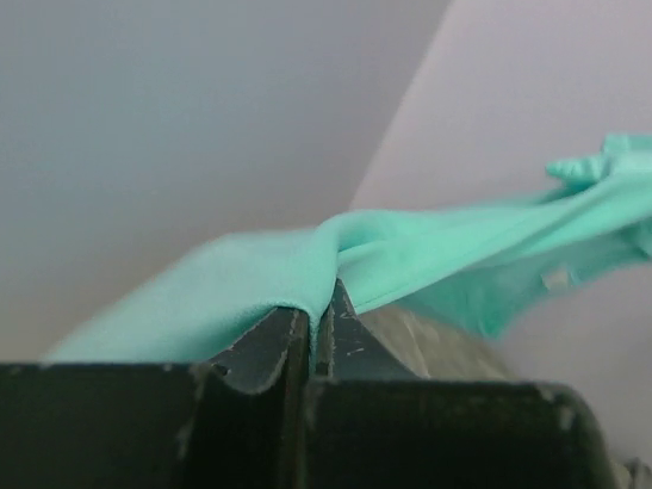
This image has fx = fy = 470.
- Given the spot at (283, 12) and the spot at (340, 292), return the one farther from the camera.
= spot at (283, 12)
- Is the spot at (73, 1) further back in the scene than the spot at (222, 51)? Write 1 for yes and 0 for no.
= 0
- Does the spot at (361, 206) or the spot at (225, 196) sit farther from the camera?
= spot at (361, 206)
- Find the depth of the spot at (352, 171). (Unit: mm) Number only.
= 891
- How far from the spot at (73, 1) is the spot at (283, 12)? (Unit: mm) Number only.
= 219
